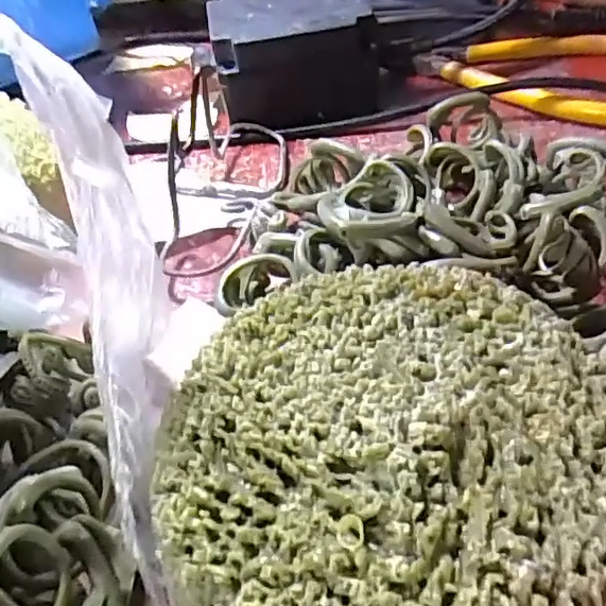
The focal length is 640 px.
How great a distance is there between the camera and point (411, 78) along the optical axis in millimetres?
344

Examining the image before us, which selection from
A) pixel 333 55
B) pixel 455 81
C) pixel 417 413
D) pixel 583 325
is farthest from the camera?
pixel 455 81

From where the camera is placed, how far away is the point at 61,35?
0.972 feet

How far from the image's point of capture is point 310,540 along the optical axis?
118 mm

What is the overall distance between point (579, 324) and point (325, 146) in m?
0.116

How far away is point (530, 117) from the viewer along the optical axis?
0.300 meters

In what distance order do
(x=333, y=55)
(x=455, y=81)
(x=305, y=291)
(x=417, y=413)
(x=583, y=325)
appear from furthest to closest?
(x=455, y=81) → (x=333, y=55) → (x=583, y=325) → (x=305, y=291) → (x=417, y=413)

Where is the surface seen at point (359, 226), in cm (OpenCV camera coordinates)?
(1.6, -2.2, 18.2)

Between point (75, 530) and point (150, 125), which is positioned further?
point (150, 125)

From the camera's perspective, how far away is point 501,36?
33.8 centimetres

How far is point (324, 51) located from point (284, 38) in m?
0.019

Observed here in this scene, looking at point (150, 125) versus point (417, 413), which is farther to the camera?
point (150, 125)

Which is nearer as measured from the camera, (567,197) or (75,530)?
(75,530)

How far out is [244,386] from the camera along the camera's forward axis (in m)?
0.144

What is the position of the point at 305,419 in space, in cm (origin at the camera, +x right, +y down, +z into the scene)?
(0.1, 2.4, 13.5)

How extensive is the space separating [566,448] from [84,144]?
0.398 feet

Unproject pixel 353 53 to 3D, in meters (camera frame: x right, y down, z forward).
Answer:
(0.024, -0.119, 0.293)

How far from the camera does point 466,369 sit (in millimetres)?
141

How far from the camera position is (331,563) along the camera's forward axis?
11.4 centimetres

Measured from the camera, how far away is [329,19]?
29.0 centimetres

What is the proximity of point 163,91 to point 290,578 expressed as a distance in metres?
0.314

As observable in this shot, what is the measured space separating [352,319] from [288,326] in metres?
0.017

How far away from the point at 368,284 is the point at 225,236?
11.0 centimetres
